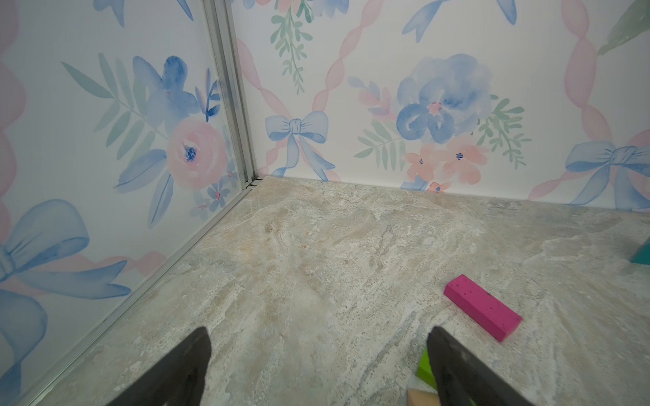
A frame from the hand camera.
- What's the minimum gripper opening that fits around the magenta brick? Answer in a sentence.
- The real-world width of the magenta brick is close to 1.2 inches.
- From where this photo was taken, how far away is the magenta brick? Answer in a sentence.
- From the viewpoint of this photo, the magenta brick is 8.8 inches away.
